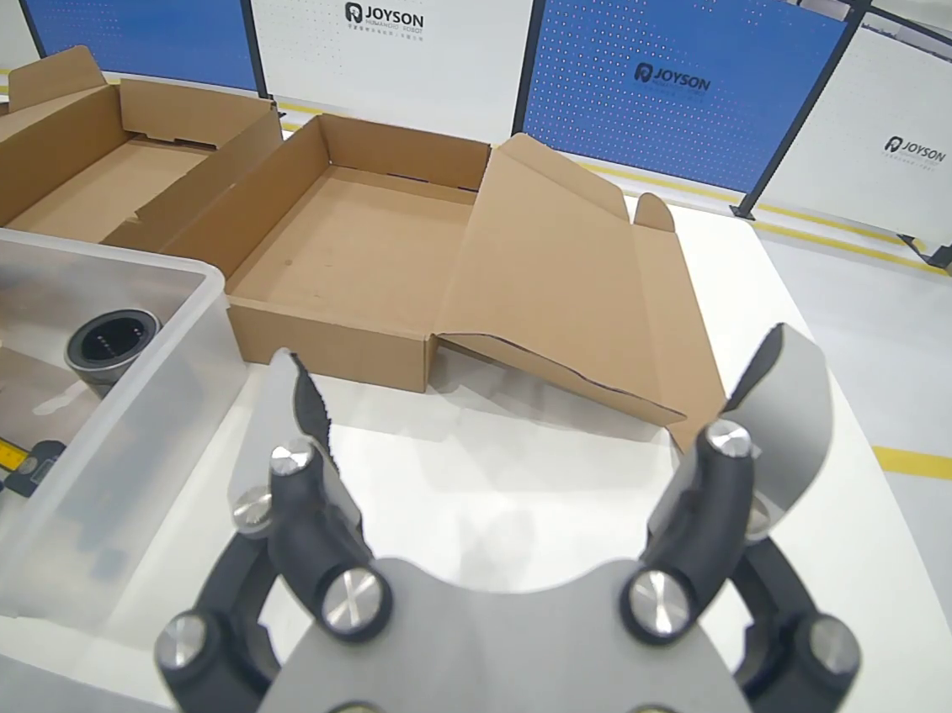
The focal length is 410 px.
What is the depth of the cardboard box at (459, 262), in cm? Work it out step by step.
Physical size ≈ 48.2 cm
Opposite edges: (204, 210), (698, 311)
Apparent size = √((698 − 204)² + (311 − 210)²) = 504 px
Depth = focal length × physical size / apparent size = 410 × 48.2 / 504 = 39.2 cm
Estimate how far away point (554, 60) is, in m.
2.038
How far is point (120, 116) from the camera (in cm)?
46.9
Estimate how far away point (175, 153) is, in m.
0.476
